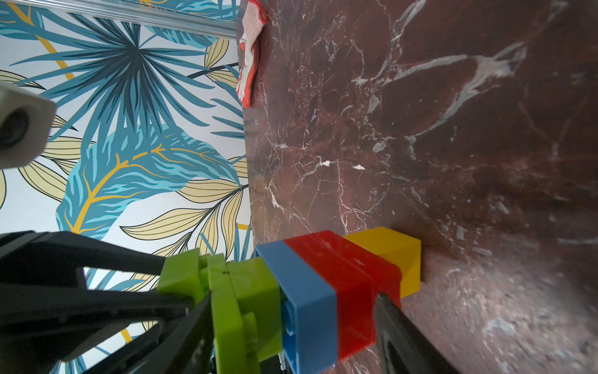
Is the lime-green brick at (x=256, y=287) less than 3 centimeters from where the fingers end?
Yes.
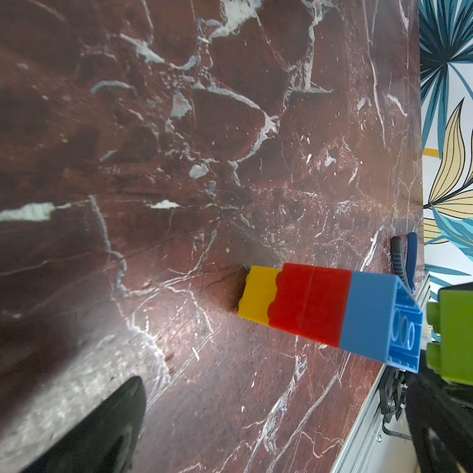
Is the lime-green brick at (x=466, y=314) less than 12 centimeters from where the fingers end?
Yes.
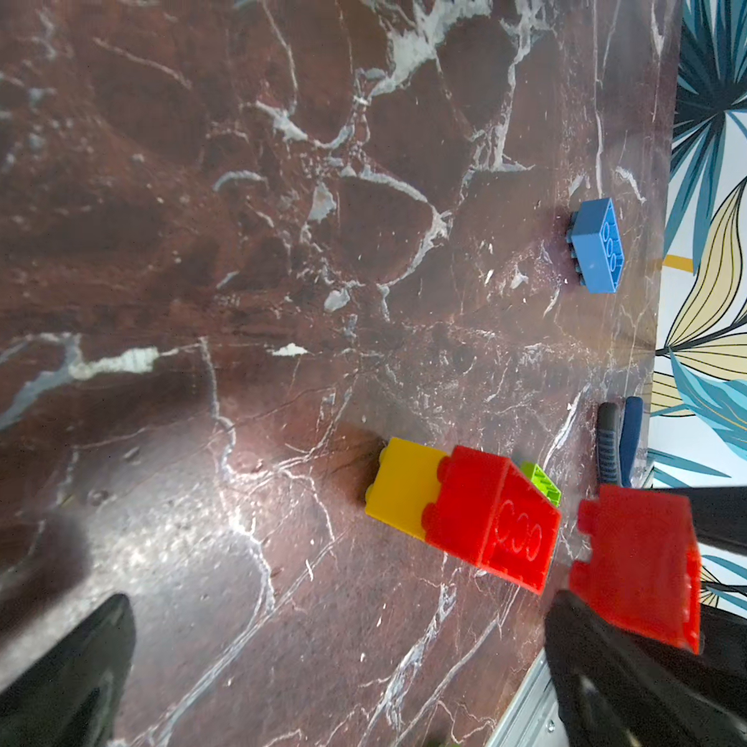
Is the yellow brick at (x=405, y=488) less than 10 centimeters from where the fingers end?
Yes.
